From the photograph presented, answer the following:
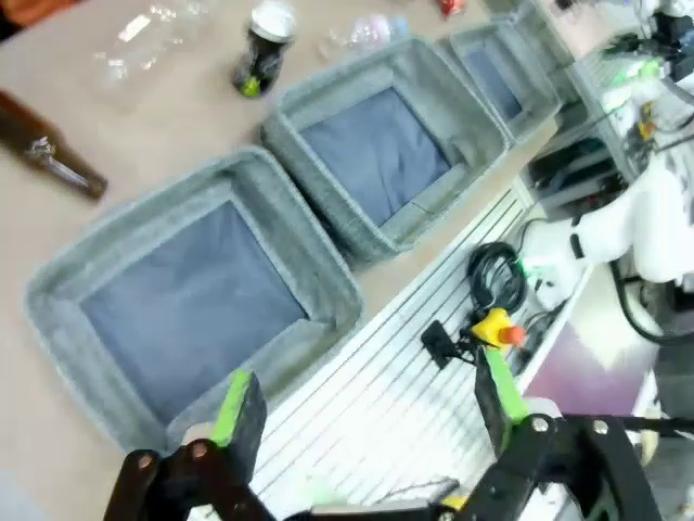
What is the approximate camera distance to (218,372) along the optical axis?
1.306 ft

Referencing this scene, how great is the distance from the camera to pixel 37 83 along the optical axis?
0.332m

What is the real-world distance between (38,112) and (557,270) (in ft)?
3.176

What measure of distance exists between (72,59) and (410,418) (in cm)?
76.7

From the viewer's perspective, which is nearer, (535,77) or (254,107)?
(254,107)

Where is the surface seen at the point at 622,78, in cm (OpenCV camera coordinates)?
(154.5, -105.4, 164.4)

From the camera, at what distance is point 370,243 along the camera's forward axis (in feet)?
1.390

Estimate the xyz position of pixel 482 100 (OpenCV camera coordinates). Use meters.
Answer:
(0.213, -0.264, 0.564)

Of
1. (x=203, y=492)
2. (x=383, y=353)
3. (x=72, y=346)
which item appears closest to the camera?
(x=203, y=492)

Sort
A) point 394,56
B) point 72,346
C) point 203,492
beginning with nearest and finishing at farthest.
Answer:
point 203,492, point 72,346, point 394,56

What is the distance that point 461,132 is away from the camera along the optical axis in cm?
57.4

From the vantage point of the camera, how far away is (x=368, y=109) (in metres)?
0.544

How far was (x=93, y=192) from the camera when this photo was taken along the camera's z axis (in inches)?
13.27

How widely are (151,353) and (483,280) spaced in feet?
2.113

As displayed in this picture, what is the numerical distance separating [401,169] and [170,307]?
0.365 m

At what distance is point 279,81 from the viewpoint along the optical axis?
0.491 meters

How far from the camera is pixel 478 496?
7.1 cm

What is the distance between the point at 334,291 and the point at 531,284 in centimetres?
59.8

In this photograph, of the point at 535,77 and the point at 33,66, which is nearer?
the point at 33,66

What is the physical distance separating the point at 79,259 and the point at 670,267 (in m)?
0.877

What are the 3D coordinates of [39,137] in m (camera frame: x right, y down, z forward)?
(-0.315, -0.132, 0.299)

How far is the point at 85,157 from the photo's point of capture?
0.359m

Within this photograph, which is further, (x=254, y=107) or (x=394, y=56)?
(x=394, y=56)
